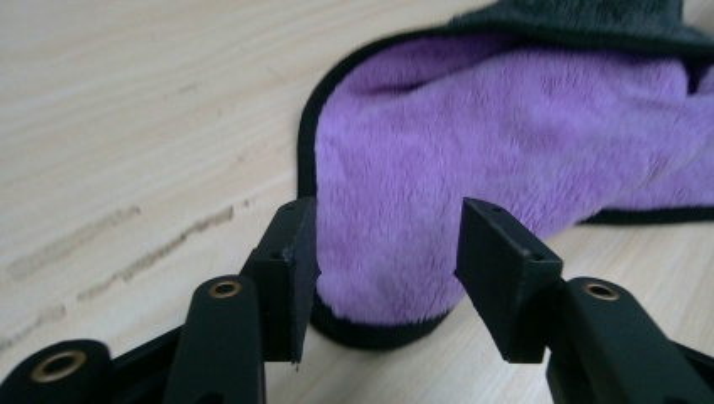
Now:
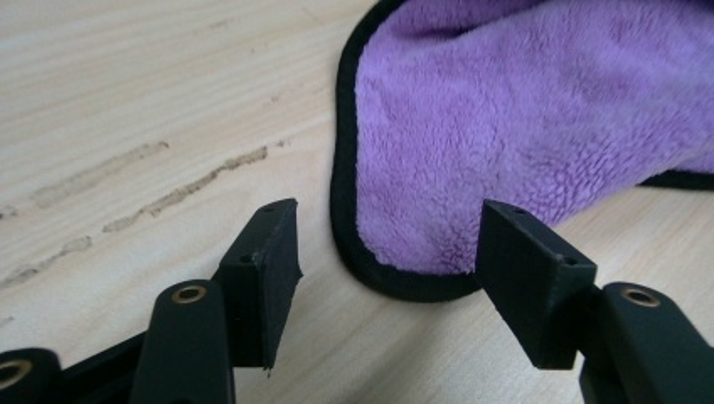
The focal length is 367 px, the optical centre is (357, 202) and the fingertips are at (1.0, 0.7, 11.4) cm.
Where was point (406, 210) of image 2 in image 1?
[361, 263]
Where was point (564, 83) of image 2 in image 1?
[504, 135]
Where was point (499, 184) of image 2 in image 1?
[442, 237]
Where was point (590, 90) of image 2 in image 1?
[525, 141]
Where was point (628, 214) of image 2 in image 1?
[567, 252]
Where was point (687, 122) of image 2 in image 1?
[603, 173]
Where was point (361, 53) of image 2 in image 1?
[320, 111]
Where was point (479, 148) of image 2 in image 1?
[427, 200]
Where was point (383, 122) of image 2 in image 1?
[340, 178]
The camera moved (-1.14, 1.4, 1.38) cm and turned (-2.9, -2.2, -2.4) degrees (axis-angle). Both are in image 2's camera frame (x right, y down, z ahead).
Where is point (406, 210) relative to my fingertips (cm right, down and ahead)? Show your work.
In image 1: (361, 263)
Lens distortion: small
Corrected for the turn = (361, 263) rotated by (2.9, 2.2, 2.4) degrees = (373, 245)
Disparity in y = 245 - 210 = 35 px
Pixels from centre = 245 - 202 = 43 px
Depth = (focal length × move down - pixels from centre × move ahead) / disparity = (367 × 1.4 - 43 × 1.38) / 35 = (513.8 - 59.34) / 35 = 454.46 / 35 = 13.0 cm
Right of the camera = (x - centre x) × depth / focal length = (406 - 357) × 13.0 / 367 = 1.7 cm
Down from the camera = (y - centre y) × depth / focal length = (210 - 202) × 13.0 / 367 = 0.3 cm
Offset = (right, down, depth) - fingertips = (1.7, 0.3, 13.0) - (1.0, 0.7, 11.4) = (0.7, -0.4, 1.6) cm
Is that point where the fingertips would close? no
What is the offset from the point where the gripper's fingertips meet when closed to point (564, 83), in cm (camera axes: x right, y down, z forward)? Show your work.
In image 1: (504, 135)
Lens distortion: small
Corrected for the turn = (504, 135) rotated by (2.9, 2.2, 2.4) degrees = (525, 121)
Disparity in x = 525 - 564 = -39 px
Pixels from centre = 525 - 357 = 168 px
Depth = (focal length × move right - pixels from centre × move ahead) / disparity = (367 × (-1.14) - 168 × 1.38) / (-39) = (-418.38 - 231.84) / (-39) = -650.22 / (-39) = 16.7 cm
Right of the camera ≈ 9.6 cm
Down from the camera ≈ -5.5 cm
Offset = (right, down, depth) - fingertips = (9.6, -5.5, 16.7) - (1.0, 0.7, 11.4) = (8.6, -6.2, 5.3) cm
Is that point where the fingertips would close? no
